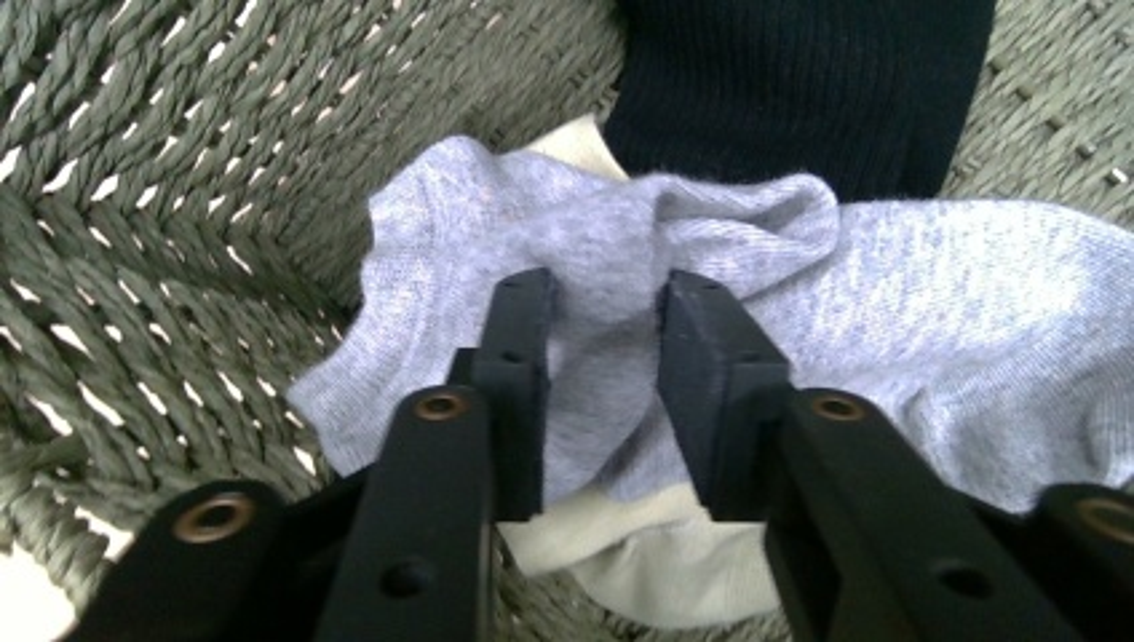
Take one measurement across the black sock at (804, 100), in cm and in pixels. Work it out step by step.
True size ~ 8.3 cm
Edge pixels: (619, 100), (969, 100)
Apparent size = 969 - 619 = 350 px
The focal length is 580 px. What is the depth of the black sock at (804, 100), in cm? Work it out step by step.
Distance from the camera = focal length * true size / apparent size = 580 * 8.3 / 350 = 13.8 cm
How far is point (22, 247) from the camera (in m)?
0.104
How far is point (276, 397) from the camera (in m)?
0.122
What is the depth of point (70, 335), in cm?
9.7
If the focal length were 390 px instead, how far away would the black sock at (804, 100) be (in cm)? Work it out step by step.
Distance from the camera = focal length * true size / apparent size = 390 * 8.3 / 350 = 9.2 cm
